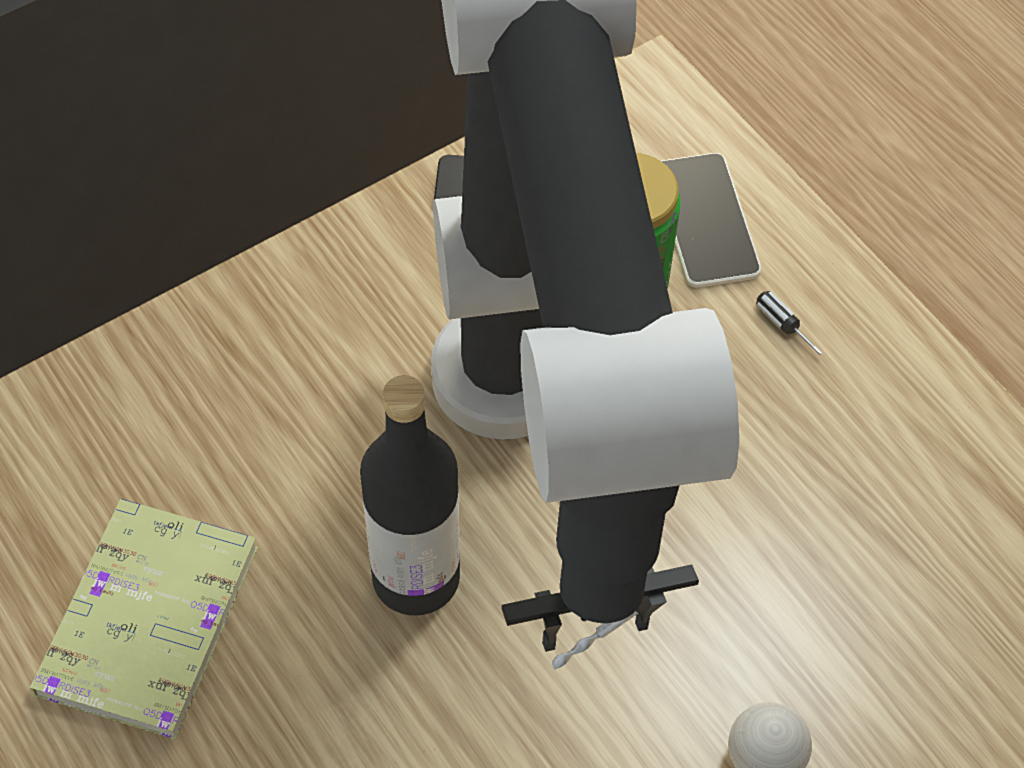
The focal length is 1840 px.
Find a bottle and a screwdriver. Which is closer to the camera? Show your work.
Bottle: at (411, 506), depth: about 140.5 cm
Screwdriver: at (781, 315), depth: about 171.2 cm
Compare the depths: 140.5 < 171.2
Closer to the camera: bottle
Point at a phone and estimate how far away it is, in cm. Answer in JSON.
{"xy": [711, 224], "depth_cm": 177.9}
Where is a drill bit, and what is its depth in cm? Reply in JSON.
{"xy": [588, 641], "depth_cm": 124.8}
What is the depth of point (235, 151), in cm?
203.2
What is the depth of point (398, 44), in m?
2.064
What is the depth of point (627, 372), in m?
1.025
